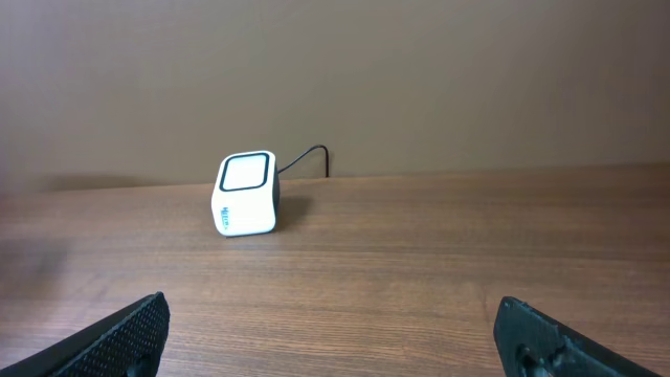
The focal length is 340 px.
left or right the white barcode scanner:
left
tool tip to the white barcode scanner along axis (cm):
35.8
